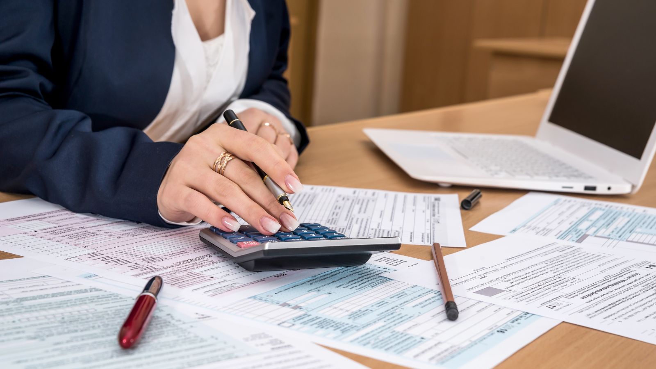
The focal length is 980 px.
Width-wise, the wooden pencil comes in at 0.9 centimetres.
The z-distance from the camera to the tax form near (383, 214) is 101.1 centimetres.
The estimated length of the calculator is 16.2 centimetres.
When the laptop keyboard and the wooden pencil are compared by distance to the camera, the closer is the wooden pencil.
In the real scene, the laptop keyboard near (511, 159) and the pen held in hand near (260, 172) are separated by 47.2 centimetres, point to point.
